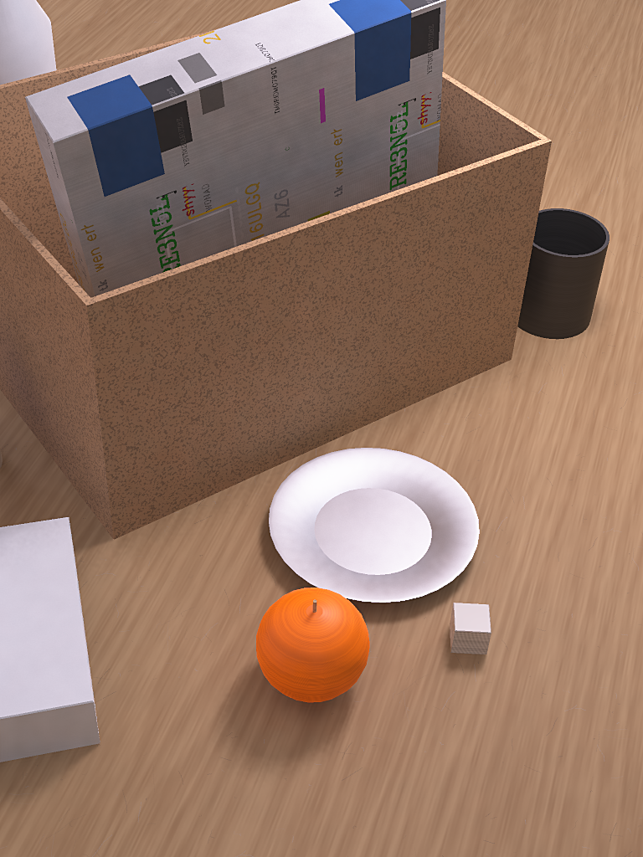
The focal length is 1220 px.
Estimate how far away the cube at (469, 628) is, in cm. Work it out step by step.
Physical span ≈ 3.4 cm
Opposite edges: (469, 652), (471, 603)
Span in the image = sqrt((471 - 469)^2 + (652 - 603)^2) = 49 px
Distance from the camera = focal length * physical span / span in the image = 1220 * 3.4 / 49 = 84.7 cm
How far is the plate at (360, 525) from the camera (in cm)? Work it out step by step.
Physical span ≈ 15.9 cm
Opposite edges: (269, 525), (478, 525)
Span in the image = 478 - 269 = 209 px
Distance from the camera = focal length * physical span / span in the image = 1220 * 15.9 / 209 = 92.8 cm
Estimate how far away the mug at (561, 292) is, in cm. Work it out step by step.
Physical span ≈ 11.8 cm
Opposite edges: (553, 338), (576, 211)
Span in the image = sqrt((576 - 553)^2 + (338 - 211)^2) = 129 px
Distance from the camera = focal length * physical span / span in the image = 1220 * 11.8 / 129 = 111.6 cm
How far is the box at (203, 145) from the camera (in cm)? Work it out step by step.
Physical span ≈ 29.4 cm
Opposite edges: (54, 198), (442, 62)
Span in the image = sqrt((442 - 54)^2 + (198 - 62)^2) = 411 px
Distance from the camera = focal length * physical span / span in the image = 1220 * 29.4 / 411 = 87.3 cm
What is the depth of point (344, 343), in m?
0.946
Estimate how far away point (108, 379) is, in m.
0.821
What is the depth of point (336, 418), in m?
0.996
